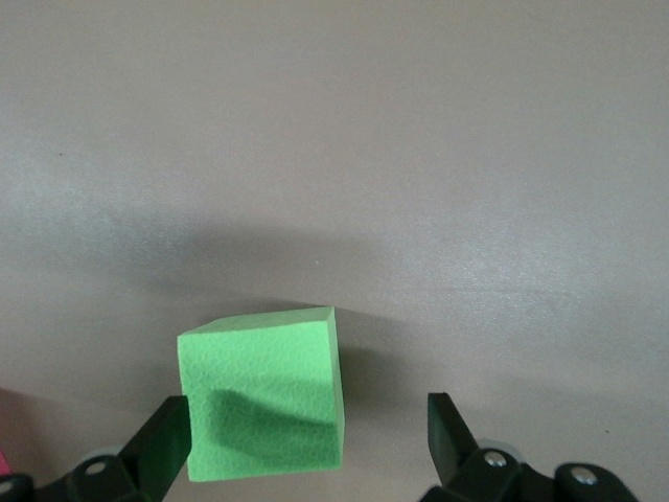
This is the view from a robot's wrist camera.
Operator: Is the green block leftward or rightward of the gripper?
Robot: left
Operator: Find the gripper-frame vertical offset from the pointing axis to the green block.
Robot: up by 0.010 m
